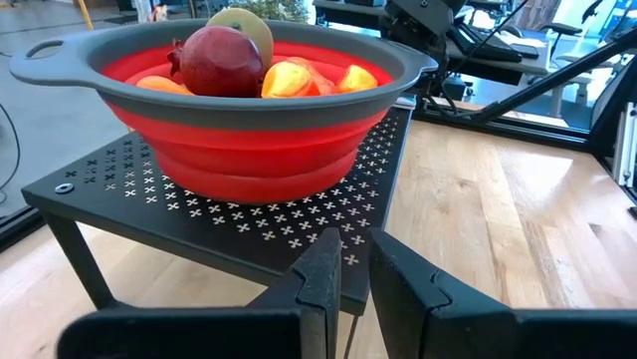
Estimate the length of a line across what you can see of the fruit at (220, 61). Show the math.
Real size ~ 5.3 cm
Edge pixels: (170, 61), (261, 61)
Size in pixels = 261 - 170 = 91 px
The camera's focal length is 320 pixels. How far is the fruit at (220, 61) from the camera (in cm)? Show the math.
Depth = focal length * real size / size in pixels = 320 * 5.3 / 91 = 18.6 cm
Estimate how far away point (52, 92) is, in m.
2.633
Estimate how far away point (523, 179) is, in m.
0.514
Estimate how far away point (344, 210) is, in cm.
20.2
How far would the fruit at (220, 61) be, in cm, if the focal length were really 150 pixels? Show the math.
Depth = focal length * real size / size in pixels = 150 * 5.3 / 91 = 8.7 cm
